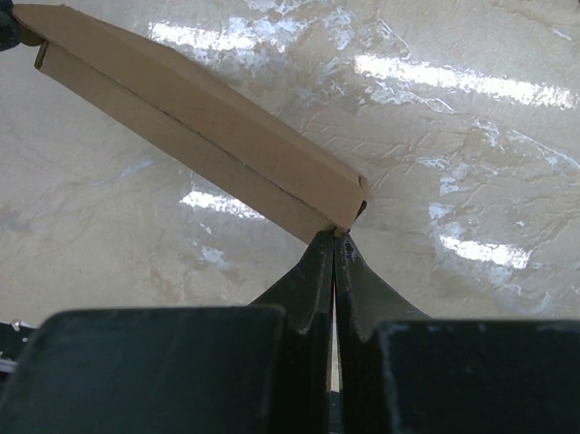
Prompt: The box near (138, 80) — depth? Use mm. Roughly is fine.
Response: The camera is 140 millimeters from the box near (138, 80).

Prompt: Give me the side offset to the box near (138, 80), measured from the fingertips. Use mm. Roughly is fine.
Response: About 68 millimeters to the left, I think.

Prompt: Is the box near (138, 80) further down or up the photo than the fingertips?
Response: In the photo, the box near (138, 80) appears further up.

